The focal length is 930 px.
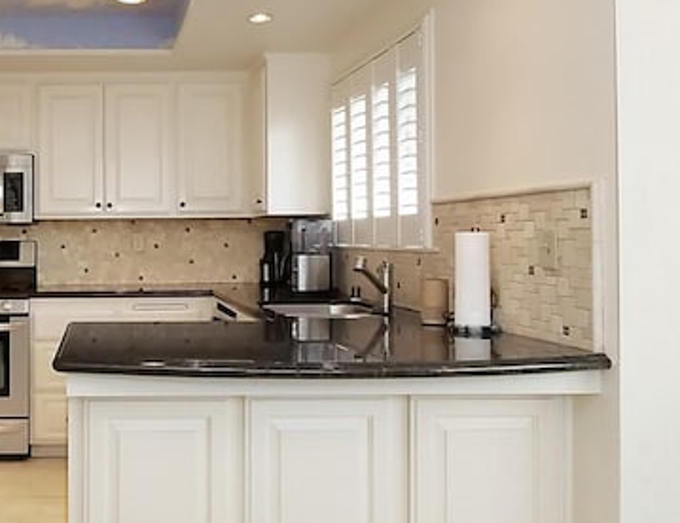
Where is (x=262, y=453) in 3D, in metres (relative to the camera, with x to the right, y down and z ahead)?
(-0.19, 0.48, 2.28)

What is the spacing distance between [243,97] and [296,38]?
1.01 meters

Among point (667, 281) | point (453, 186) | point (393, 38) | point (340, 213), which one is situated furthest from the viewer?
point (340, 213)

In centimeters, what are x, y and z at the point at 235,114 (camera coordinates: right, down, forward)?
(-63, -87, 562)

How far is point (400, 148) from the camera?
12.6 feet

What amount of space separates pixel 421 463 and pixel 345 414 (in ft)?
0.75

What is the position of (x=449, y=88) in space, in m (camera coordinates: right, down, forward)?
(0.38, -0.60, 3.36)

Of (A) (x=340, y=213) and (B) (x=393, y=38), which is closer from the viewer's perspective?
(B) (x=393, y=38)

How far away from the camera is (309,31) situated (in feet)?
14.9

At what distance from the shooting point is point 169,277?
5.89m

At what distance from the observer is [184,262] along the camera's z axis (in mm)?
5913

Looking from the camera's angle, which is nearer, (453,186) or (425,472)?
(425,472)

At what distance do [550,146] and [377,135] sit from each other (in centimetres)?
158

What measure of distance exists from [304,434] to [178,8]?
3117 millimetres

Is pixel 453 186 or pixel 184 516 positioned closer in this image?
pixel 184 516

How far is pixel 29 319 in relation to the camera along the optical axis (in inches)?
201

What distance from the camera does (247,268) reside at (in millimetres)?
5986

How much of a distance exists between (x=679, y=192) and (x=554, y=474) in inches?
29.5

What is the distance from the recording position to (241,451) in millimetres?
2287

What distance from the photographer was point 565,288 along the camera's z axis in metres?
2.54

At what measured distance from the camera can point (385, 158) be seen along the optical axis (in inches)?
159

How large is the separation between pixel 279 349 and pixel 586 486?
0.85 m

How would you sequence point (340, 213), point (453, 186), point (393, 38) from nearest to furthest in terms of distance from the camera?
point (453, 186) < point (393, 38) < point (340, 213)
